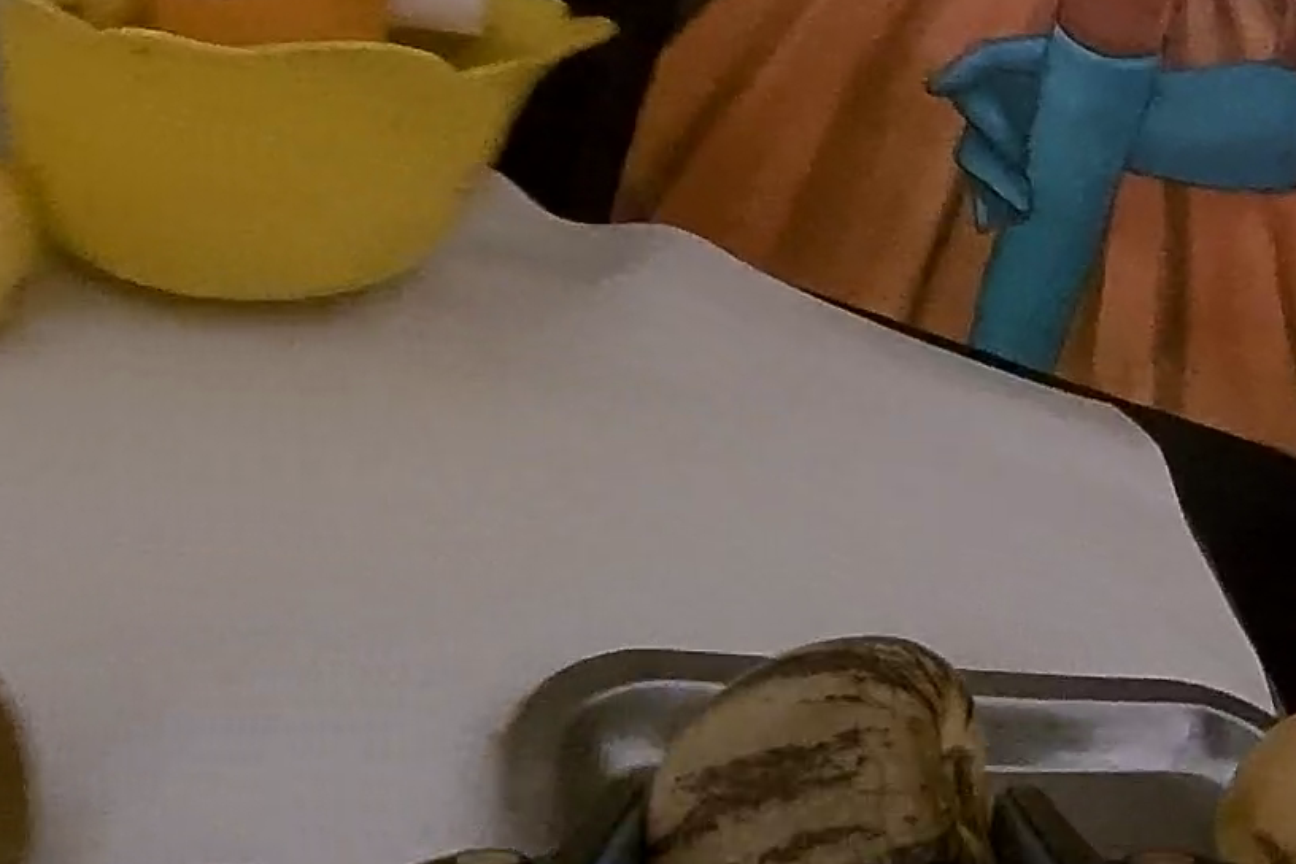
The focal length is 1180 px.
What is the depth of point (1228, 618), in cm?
39.5
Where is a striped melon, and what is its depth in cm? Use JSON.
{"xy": [817, 817], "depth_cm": 13.0}
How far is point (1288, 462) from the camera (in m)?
0.83
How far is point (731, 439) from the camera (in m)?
0.38
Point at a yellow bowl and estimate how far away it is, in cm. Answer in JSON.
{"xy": [181, 165], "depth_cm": 27.6}
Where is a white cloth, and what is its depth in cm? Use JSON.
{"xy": [261, 566], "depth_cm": 25.3}
